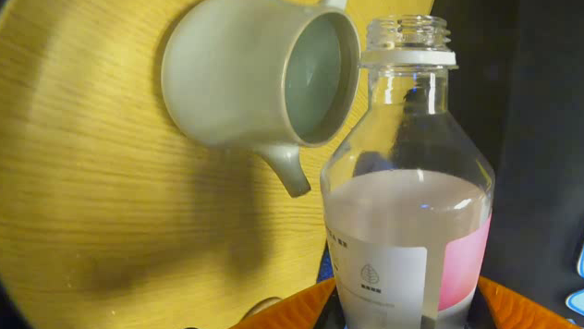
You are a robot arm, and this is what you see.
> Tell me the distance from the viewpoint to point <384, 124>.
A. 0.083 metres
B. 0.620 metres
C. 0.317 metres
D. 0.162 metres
A
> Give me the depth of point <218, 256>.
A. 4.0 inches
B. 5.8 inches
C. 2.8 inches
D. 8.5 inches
D
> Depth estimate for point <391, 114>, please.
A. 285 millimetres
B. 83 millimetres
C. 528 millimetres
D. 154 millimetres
B
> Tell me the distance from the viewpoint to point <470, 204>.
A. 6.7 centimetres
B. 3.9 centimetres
A
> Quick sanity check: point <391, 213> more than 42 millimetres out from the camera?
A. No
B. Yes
B
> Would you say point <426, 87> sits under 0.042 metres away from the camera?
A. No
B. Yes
A
